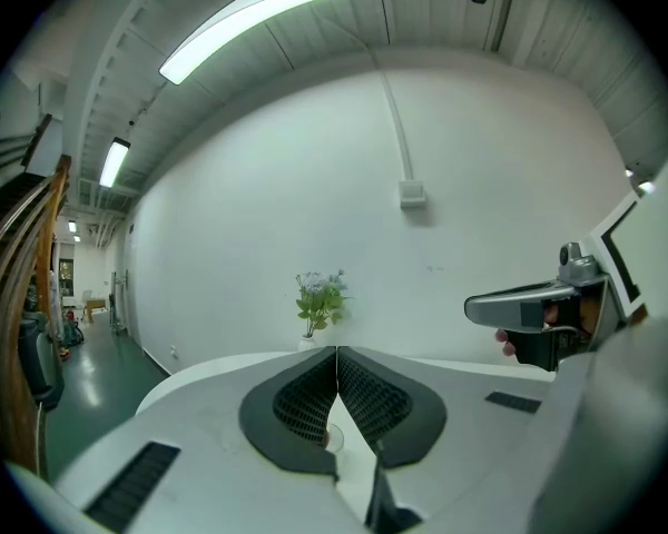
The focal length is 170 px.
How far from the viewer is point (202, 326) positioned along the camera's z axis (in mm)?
853

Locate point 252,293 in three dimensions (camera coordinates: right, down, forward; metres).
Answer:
(-0.380, 0.122, 0.731)

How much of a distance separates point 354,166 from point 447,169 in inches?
14.10

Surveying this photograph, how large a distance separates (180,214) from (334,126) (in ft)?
4.106

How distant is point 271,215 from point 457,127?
35.68 inches

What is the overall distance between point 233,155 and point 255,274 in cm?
78.6

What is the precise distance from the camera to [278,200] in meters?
0.707

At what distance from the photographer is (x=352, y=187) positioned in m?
0.611

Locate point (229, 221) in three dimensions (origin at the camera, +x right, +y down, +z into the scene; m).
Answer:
(-0.557, -0.241, 0.800)

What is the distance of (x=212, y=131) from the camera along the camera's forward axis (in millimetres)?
964

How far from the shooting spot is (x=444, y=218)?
20.18 inches

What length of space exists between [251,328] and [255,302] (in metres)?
0.138

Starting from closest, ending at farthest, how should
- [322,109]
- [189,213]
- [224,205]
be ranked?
[322,109]
[224,205]
[189,213]

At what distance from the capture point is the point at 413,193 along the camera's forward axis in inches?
19.94

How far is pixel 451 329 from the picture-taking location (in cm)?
48.9

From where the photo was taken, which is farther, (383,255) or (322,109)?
(322,109)

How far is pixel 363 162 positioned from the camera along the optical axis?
601 millimetres

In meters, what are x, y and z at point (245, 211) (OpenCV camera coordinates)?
(-0.446, -0.278, 0.767)

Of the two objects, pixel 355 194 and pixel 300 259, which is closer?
pixel 355 194

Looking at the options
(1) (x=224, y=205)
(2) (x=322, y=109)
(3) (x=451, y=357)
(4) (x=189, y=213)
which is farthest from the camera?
(4) (x=189, y=213)

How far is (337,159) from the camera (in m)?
0.633

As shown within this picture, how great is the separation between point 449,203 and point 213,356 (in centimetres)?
140.8

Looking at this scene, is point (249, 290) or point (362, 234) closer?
point (362, 234)
